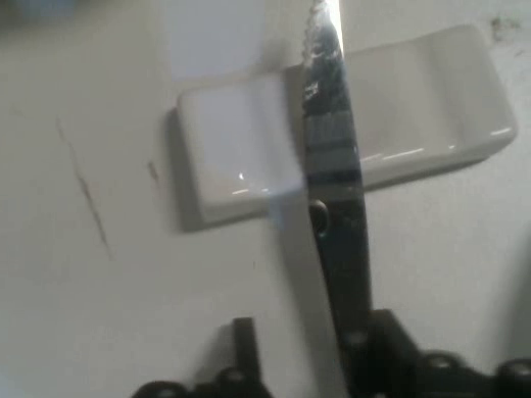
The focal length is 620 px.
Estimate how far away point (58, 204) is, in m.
0.20
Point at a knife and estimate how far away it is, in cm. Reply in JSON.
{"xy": [332, 163], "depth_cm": 18.4}
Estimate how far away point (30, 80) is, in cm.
20.5
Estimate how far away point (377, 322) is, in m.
0.17
